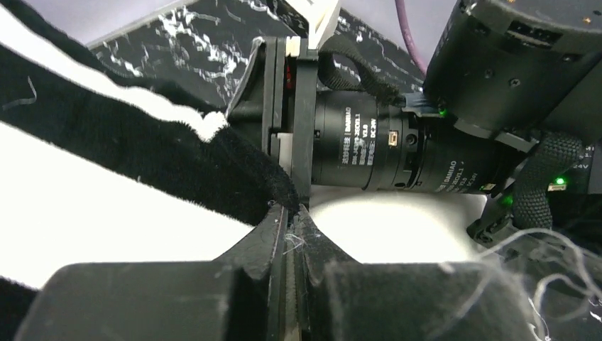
Depth estimate for the pillowcase at x=106, y=198, please. Give it in millimetres. Answer in JSON.
=> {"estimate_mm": 146}
Between the spot at x=352, y=279 and the pillow at x=397, y=227, what's the distance (millimetres)? Answer in JSON.
=> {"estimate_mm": 148}
Which is nearer in depth, the spot at x=400, y=227 or the spot at x=20, y=240? Answer in JSON.
=> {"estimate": "spot at x=20, y=240"}
